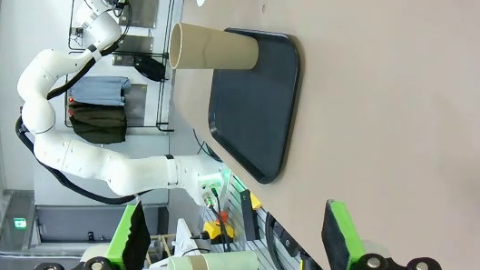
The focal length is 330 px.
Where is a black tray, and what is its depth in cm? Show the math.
Pixel: (251, 105)
Edges: (241, 165), (263, 32)
Span in pixels = sqrt((263 - 241)^2 + (165 - 32)^2) = 135 px
Real span ≈ 26.3 cm
Depth = focal length * real span / span in pixels = 330 * 26.3 / 135 = 64.3 cm
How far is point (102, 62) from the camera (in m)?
4.089
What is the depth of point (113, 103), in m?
4.113
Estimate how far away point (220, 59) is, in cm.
59.1
